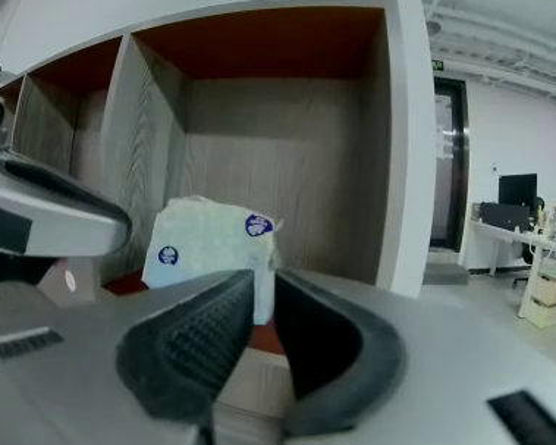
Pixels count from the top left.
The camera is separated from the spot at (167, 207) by 20.6 cm.
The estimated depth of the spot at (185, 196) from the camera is 29.9 cm.
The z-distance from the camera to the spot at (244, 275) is 11.2 cm.
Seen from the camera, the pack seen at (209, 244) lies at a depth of 20.5 cm.
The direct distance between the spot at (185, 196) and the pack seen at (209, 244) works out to 12.8 cm.
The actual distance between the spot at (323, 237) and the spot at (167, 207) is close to 17.9 cm.
